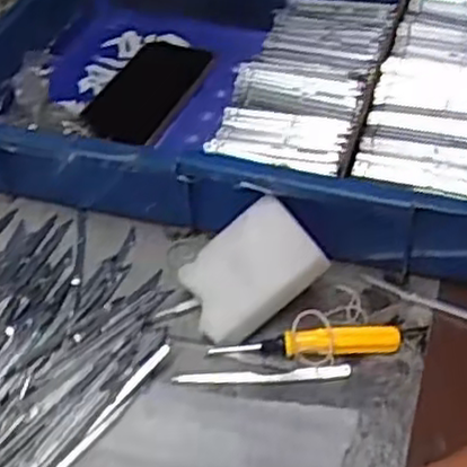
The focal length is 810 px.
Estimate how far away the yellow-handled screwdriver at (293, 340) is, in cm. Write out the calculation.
Edge pixels: (208, 349), (402, 340)
Real size across the line of sight: about 11.9 cm
Size in the image = sqrt((402 - 208)^2 + (349 - 340)^2) = 194 px
Depth = focal length * real size / size in the image = 810 * 11.9 / 194 = 49.7 cm
